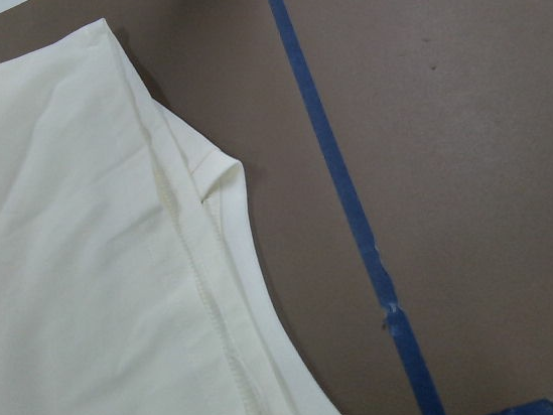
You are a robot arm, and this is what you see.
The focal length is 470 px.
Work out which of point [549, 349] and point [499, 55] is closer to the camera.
Point [549, 349]
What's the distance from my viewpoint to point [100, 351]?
26.3 centimeters
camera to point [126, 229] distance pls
28.9 centimeters
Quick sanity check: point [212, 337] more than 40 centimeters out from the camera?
No
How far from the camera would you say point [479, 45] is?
27.2 centimeters
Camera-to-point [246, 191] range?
27.7 centimeters
